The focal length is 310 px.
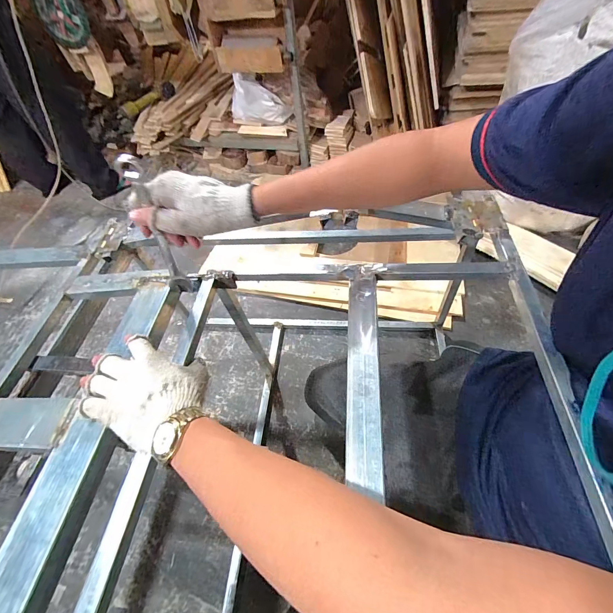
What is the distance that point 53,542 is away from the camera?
1.074ft

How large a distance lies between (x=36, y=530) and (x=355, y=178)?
1.693ft

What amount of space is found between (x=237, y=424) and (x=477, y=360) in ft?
1.857

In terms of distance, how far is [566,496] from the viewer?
0.313 metres

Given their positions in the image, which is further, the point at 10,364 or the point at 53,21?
the point at 53,21

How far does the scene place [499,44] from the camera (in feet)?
3.054

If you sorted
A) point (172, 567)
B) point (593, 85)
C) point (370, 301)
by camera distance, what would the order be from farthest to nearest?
point (172, 567), point (370, 301), point (593, 85)

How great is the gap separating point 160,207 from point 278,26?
3.253 feet

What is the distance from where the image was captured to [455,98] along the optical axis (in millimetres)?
1183

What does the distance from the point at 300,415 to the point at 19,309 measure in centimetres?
100.2

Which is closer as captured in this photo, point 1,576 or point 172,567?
point 1,576

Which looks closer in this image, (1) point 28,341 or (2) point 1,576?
(2) point 1,576

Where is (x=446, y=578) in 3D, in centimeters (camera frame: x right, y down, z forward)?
(6.5, 12.5, 14.9)

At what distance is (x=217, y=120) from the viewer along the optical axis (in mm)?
1326

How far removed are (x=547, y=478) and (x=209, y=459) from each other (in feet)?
1.140

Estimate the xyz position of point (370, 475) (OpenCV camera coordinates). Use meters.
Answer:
(0.066, 0.169, 0.322)

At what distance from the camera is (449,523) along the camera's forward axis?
425 millimetres

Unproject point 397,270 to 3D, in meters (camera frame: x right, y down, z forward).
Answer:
(0.141, -0.056, 0.474)

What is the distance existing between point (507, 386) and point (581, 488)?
0.162 m

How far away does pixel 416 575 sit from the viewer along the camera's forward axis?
153mm

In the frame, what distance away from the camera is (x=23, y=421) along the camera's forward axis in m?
0.409

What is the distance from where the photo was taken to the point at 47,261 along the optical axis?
1.977 feet

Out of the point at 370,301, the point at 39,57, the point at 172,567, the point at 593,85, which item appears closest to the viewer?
the point at 593,85
